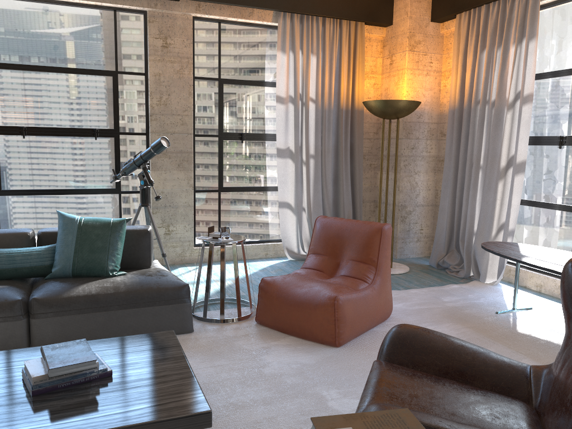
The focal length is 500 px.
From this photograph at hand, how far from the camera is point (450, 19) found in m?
5.66

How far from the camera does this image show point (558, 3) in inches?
178

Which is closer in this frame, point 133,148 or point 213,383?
point 213,383

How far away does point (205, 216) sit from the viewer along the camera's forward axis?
5.69 m

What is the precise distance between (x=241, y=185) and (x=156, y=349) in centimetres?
348

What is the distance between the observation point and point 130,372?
2215 mm

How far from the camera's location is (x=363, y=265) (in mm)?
3758

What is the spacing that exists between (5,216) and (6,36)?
174 cm

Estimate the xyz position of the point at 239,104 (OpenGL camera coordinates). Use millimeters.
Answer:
(-527, 1262, -5665)

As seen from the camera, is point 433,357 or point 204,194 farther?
point 204,194

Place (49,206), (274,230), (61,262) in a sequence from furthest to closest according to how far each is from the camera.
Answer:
(274,230)
(49,206)
(61,262)

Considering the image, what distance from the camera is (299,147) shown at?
584cm

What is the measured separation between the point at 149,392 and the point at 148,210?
2.89m

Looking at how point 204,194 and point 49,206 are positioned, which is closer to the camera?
point 49,206

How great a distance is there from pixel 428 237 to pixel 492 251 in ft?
7.29

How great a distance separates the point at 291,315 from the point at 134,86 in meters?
3.16

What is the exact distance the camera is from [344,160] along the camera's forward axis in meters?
5.97

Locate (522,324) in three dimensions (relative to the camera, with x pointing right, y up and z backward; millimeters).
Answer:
(1827, -848, -3826)

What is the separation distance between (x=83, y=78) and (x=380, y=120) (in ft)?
11.4

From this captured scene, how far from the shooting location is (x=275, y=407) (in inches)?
99.5

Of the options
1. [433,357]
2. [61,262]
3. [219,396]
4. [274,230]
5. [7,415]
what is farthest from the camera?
[274,230]

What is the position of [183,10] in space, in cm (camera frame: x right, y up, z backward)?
(-107, 213, -518)

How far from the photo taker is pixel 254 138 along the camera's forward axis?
5781mm
